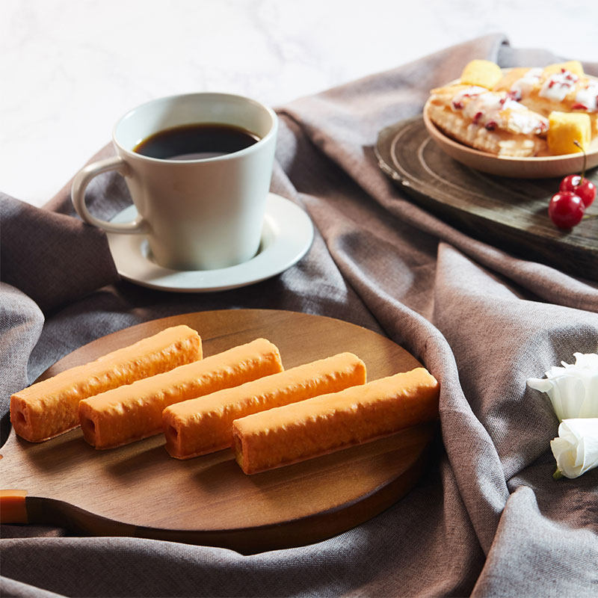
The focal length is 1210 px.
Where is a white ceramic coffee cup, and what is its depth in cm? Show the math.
Position in the image: (193, 187)
Edge pixels: (81, 217), (273, 157)
Size in the image = √((273 - 81)² + (217 - 157)²) = 201 px
Real size ≈ 11.6 cm
Depth = focal length × real size / size in the image = 1210 × 11.6 / 201 = 69.8 cm
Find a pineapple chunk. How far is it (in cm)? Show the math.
Position in the image: (568, 132)
Edge pixels: (548, 143), (589, 120)
Size in the image = √((589 - 548)² + (143 - 120)²) = 47 px
Real size ≈ 3.0 cm
Depth = focal length × real size / size in the image = 1210 × 3.0 / 47 = 77.2 cm
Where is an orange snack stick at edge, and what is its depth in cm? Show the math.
Position in the image: (334, 420)
Edge pixels: (235, 450), (439, 389)
Size in the image = √((439 - 235)² + (450 - 389)²) = 213 px
Real size ≈ 10.3 cm
Depth = focal length × real size / size in the image = 1210 × 10.3 / 213 = 58.5 cm
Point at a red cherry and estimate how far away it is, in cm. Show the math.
Position in the image: (566, 209)
Edge pixels: (564, 228), (567, 191)
Size in the image = √((567 - 564)² + (228 - 191)²) = 37 px
Real size ≈ 2.2 cm
Depth = focal length × real size / size in the image = 1210 × 2.2 / 37 = 71.9 cm
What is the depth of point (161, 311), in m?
0.709
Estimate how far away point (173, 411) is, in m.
0.582
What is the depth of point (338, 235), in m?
0.764
